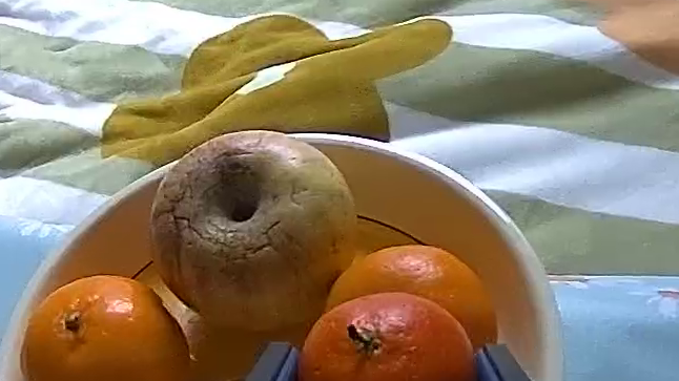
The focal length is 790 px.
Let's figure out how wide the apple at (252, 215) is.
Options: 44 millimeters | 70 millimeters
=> 70 millimeters
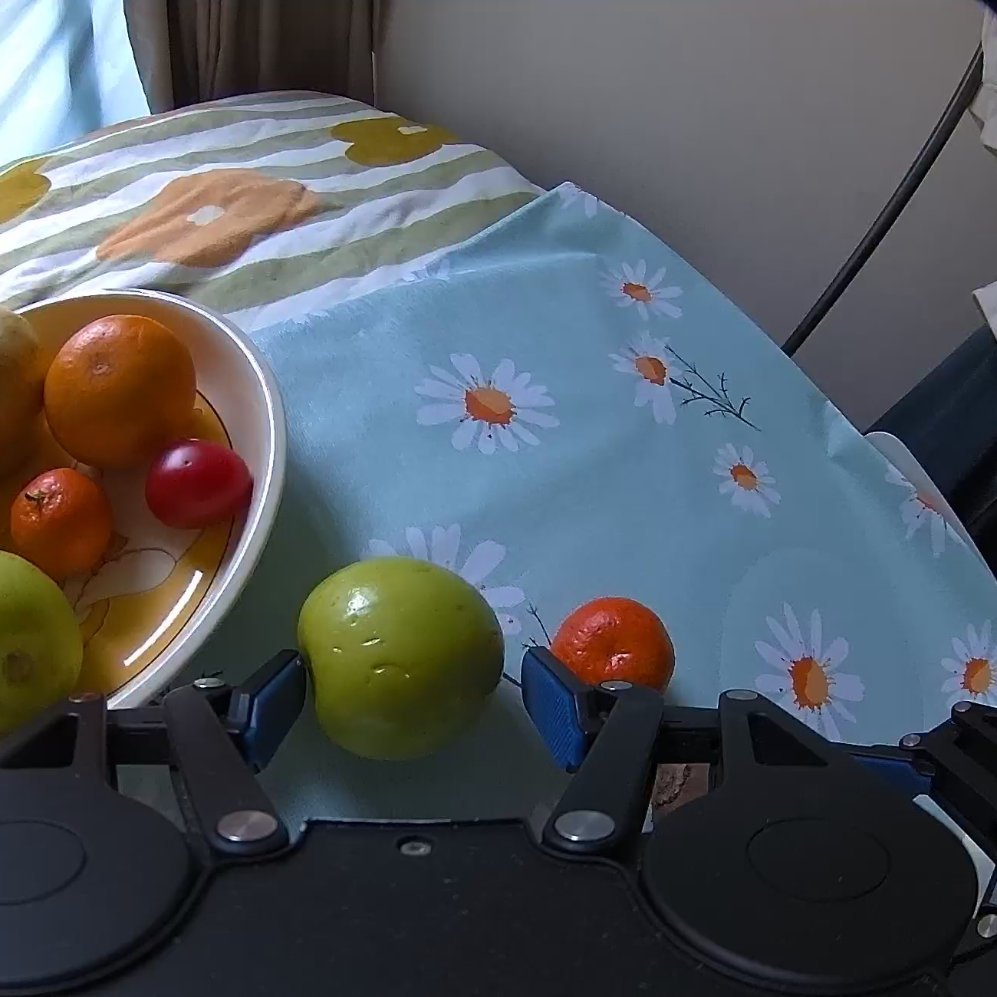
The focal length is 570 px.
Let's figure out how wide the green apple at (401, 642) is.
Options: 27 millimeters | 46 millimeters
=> 46 millimeters
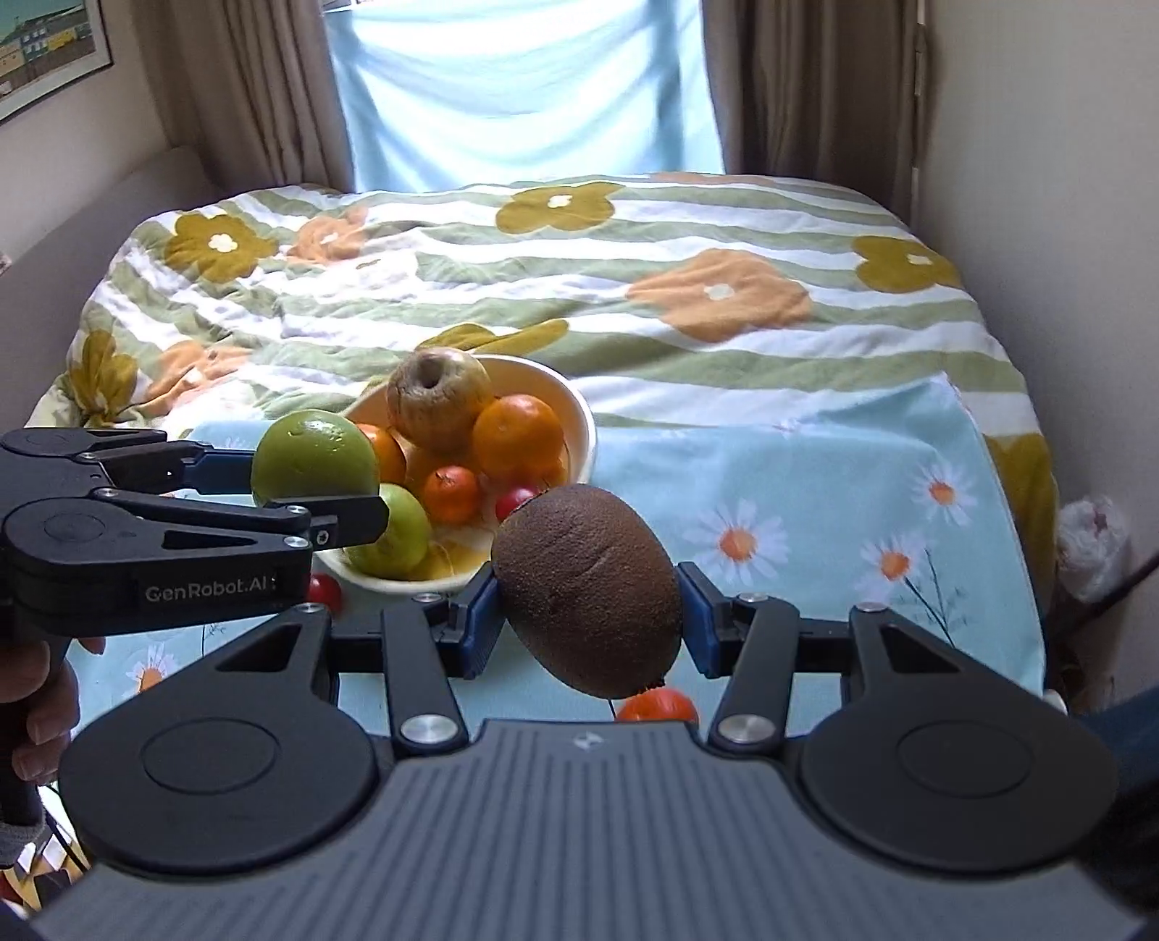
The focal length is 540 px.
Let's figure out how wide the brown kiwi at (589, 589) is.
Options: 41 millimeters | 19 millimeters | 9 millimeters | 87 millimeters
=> 41 millimeters
